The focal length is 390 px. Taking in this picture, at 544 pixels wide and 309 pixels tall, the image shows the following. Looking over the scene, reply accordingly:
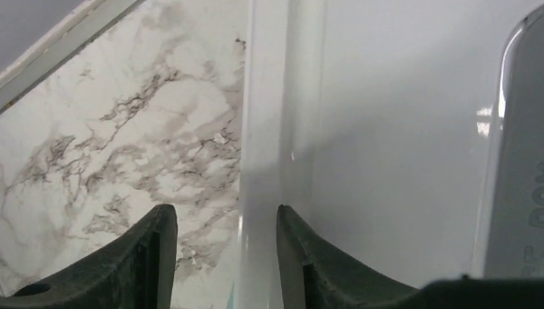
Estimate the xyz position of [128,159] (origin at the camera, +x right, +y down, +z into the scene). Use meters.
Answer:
(-0.142, 0.005, 0.377)

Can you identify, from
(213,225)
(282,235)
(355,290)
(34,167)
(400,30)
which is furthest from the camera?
(34,167)

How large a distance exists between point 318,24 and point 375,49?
25mm

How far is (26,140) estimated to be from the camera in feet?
1.383

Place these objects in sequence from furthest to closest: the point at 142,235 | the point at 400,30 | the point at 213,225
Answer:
the point at 213,225 → the point at 400,30 → the point at 142,235

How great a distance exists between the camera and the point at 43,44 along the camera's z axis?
1.315 feet

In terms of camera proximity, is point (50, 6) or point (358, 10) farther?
point (50, 6)

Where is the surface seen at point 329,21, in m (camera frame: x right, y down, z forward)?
(0.023, -0.055, 0.165)

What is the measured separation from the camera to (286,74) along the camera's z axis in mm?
164

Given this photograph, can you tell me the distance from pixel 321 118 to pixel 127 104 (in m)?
0.262

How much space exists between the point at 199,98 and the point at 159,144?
0.061 metres

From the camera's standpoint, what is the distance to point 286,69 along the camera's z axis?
0.164 m

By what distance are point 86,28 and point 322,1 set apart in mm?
305

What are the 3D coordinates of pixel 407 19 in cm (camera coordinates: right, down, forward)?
(5.3, -5.3, 16.1)

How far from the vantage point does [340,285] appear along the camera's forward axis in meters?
0.074

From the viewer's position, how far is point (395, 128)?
16.4cm

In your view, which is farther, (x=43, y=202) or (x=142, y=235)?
(x=43, y=202)

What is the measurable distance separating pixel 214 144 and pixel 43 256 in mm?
261

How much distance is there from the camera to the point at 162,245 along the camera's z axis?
121mm

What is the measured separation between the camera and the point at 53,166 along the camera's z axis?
41.1cm

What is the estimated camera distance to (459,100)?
0.160m

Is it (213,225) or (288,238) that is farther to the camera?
(213,225)
